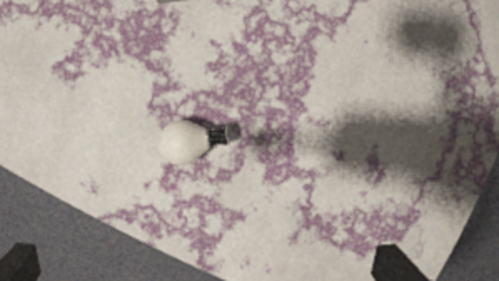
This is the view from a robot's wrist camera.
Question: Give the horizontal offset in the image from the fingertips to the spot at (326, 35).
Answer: 8.7 centimetres to the right

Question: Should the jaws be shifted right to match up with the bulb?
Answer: No

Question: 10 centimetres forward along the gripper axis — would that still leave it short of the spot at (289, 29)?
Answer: Yes

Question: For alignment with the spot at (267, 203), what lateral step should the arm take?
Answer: 4.5 centimetres to the right

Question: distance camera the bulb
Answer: 26.8 centimetres

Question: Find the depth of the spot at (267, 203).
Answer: 29.7 centimetres

